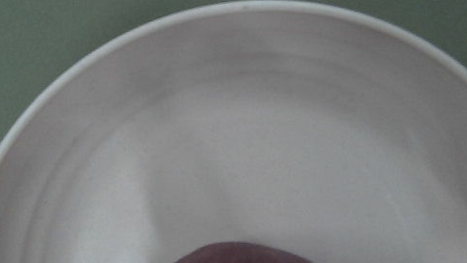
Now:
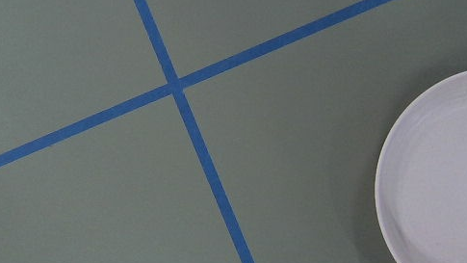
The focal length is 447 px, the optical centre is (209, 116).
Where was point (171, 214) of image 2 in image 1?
out of view
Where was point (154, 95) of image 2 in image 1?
out of view
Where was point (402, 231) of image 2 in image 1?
out of view
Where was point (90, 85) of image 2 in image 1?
out of view
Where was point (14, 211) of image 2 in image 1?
out of view
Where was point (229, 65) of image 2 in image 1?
out of view
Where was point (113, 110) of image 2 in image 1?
out of view
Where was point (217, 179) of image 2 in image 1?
out of view
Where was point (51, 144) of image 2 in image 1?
out of view
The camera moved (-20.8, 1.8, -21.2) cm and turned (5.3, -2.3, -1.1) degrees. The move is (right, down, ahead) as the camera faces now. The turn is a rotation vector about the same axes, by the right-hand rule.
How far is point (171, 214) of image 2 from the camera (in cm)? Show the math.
In image 1: out of view, so can't triangulate
Depth by eye ≈ 38.9 cm
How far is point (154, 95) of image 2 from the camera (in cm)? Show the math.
In image 1: out of view, so can't triangulate
Depth by eye ≈ 39.5 cm
